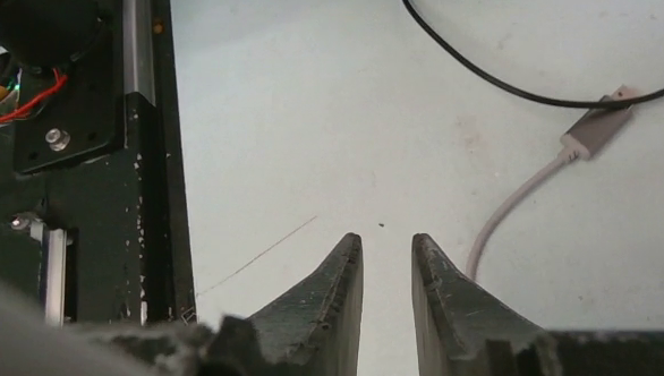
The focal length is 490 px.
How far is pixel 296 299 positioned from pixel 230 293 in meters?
0.18

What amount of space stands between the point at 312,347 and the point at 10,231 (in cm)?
30.3

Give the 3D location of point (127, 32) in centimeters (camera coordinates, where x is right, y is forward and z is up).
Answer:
(-14.4, 36.2, 11.1)

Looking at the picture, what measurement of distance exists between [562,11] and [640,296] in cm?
17.1

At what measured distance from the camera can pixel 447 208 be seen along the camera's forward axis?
249 mm

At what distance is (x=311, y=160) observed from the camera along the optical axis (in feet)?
0.93

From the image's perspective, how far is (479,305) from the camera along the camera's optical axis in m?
0.09

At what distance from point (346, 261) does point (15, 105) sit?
328 mm

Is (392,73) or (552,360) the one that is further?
(392,73)

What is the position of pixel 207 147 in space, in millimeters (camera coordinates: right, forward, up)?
(-74, 305, 24)

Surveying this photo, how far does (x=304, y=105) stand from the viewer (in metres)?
0.30

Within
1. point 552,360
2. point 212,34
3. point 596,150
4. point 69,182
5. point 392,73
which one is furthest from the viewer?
point 212,34

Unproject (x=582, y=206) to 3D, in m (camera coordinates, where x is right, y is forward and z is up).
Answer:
(0.125, 0.231, -0.009)

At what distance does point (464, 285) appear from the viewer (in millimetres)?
98

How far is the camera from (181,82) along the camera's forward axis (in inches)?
13.10

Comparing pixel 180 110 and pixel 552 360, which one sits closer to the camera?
pixel 552 360

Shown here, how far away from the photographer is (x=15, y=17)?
30.7 cm

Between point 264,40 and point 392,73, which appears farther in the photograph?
point 264,40

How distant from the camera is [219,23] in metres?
0.35

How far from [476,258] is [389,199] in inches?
2.19

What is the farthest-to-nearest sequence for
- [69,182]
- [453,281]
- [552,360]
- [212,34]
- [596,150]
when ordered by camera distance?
1. [212,34]
2. [69,182]
3. [596,150]
4. [453,281]
5. [552,360]

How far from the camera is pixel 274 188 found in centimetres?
28.1

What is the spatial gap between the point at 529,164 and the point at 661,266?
0.08 metres
